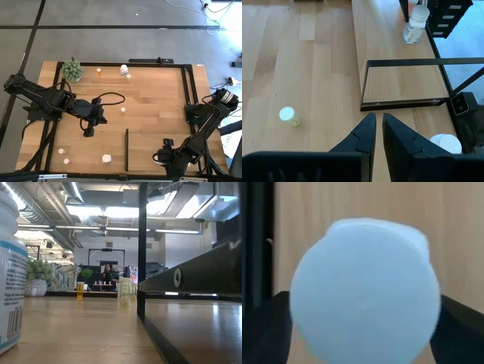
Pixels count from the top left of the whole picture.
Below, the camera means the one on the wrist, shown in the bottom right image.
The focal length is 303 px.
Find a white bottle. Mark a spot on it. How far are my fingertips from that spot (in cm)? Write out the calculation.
Where the fingertips would meet: pixel (360, 303), depth ≈ 10.9 cm
White bottle: pixel (365, 305), depth ≈ 7.2 cm
Ahead = object depth − fingertip depth = 7.2 − 10.9 = -3.7 cm
Right of the fingertips ≈ -0.2 cm
Down from the fingertips ≈ -0.6 cm
Total distance = √(ahead² + right² + down²) = √((-3.7)² + (-0.2)² + (-0.6)²) = 3.8 cm
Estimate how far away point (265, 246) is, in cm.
17.5
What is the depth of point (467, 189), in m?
0.15
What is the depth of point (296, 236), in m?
0.17
